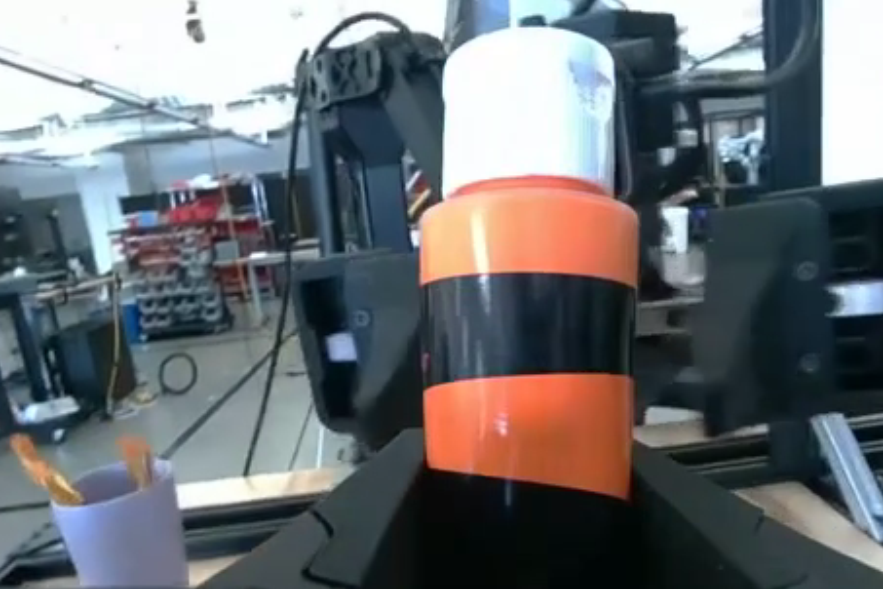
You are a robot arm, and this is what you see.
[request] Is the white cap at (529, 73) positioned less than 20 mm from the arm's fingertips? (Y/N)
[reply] N.
